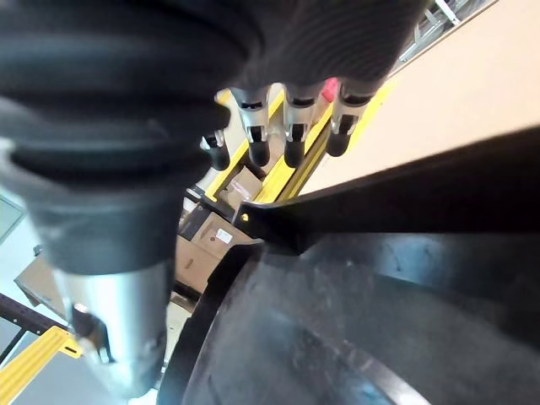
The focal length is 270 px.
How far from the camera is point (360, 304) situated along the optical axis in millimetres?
107

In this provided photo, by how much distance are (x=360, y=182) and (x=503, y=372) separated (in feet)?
0.206

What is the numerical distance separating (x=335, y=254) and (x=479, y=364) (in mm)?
70

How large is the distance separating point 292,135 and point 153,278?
10.9 centimetres

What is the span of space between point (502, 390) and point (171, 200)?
9.3cm

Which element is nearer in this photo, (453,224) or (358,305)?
(453,224)

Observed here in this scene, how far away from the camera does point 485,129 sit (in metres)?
0.140

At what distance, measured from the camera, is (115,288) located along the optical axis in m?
0.074

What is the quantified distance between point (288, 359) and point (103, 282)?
0.095 meters

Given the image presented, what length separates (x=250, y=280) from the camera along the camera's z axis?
199 millimetres

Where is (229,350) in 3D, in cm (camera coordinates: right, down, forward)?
(-1.7, 8.7, 17.1)

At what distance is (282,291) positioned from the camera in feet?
0.515

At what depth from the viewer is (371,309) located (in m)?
0.102

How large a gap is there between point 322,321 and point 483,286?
2.45 inches

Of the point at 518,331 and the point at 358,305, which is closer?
the point at 518,331

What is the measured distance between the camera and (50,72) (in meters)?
0.046

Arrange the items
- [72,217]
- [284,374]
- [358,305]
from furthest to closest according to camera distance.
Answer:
[284,374] > [358,305] > [72,217]

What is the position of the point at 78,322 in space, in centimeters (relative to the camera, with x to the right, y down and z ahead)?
(-5.4, 3.3, 8.1)

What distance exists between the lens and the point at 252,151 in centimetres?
15.5

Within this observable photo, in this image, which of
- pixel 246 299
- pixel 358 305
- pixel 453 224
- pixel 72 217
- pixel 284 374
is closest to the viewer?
pixel 72 217

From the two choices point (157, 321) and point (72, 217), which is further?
point (157, 321)

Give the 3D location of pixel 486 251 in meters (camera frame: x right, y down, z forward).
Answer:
(0.067, 0.011, 0.077)

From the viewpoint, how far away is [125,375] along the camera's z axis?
0.096 m
